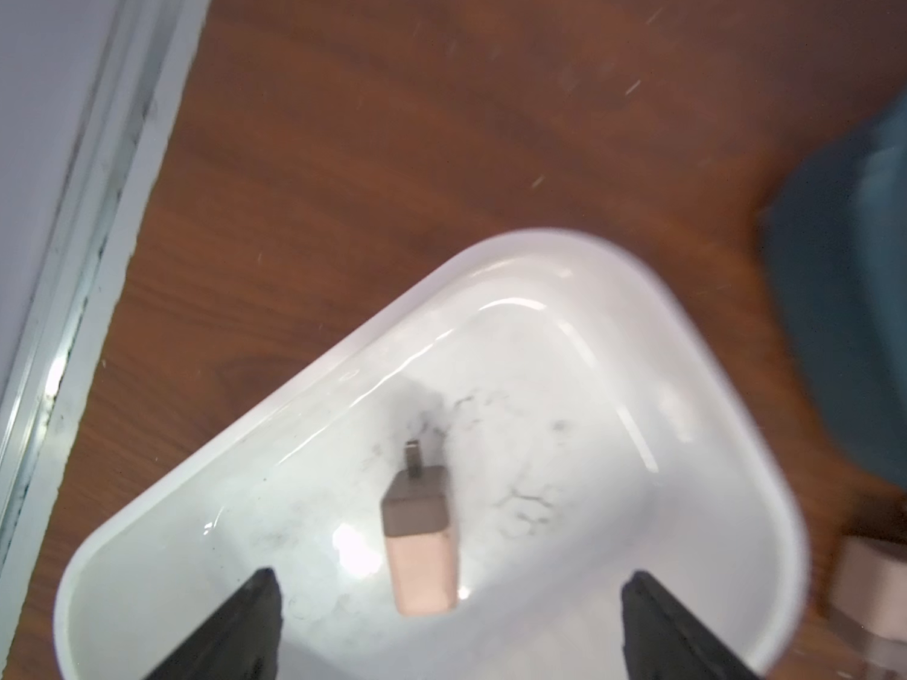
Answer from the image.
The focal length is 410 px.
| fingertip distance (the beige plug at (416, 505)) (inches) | 2.8 |
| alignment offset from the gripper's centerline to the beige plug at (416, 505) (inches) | left: 0.5, then down: 1.8 |
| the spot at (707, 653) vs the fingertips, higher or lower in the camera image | lower |
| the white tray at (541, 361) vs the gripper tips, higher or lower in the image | higher |
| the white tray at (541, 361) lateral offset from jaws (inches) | right: 1.8 |
